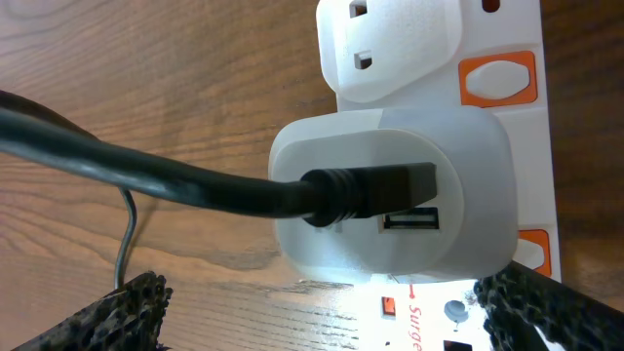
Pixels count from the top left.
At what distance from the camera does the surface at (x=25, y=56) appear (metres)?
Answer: Roughly 0.288 m
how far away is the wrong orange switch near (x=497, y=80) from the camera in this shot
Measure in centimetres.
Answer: Roughly 9.4 cm
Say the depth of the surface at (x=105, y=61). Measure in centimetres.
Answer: Roughly 23.0 cm
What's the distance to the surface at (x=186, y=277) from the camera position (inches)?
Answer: Roughly 8.0 in
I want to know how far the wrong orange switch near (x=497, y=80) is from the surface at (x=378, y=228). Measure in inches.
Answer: Roughly 2.3 in
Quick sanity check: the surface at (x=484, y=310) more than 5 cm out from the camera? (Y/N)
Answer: Y
